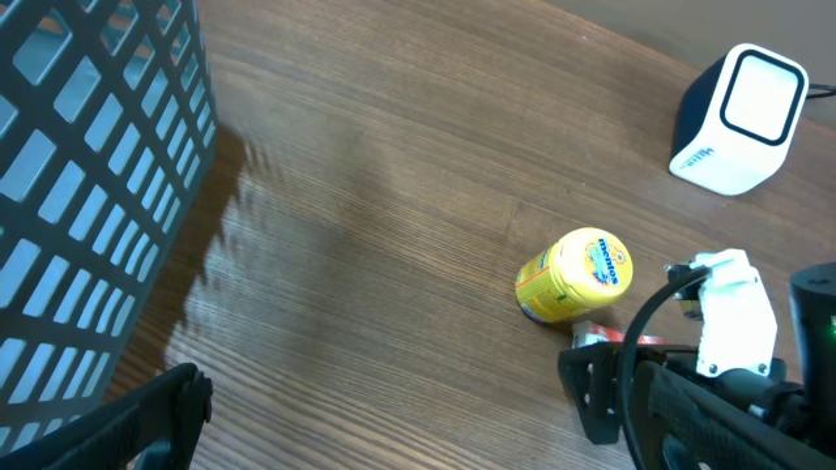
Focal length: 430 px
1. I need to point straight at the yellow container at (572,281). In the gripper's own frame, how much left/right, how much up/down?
right 10.5 cm; down 8.1 cm
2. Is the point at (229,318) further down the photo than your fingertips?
no
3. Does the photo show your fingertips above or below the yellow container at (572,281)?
below
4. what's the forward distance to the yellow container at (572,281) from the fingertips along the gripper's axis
17.3 cm
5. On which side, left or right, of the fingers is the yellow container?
right
